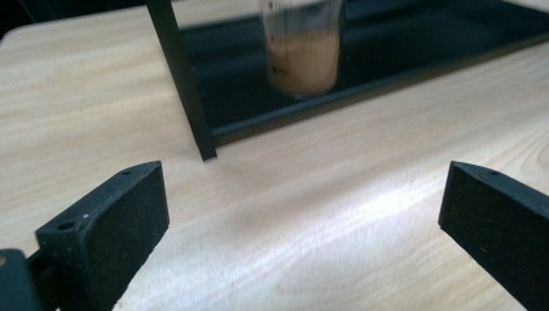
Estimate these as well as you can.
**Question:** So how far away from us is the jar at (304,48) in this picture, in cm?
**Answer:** 22.8 centimetres

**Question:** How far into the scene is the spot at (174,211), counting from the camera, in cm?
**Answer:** 17.8 centimetres

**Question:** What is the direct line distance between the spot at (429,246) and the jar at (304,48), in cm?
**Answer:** 16.7 centimetres

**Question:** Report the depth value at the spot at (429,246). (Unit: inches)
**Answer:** 6.1 inches

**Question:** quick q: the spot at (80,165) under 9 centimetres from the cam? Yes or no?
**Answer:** no

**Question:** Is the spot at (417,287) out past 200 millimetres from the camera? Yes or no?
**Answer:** no

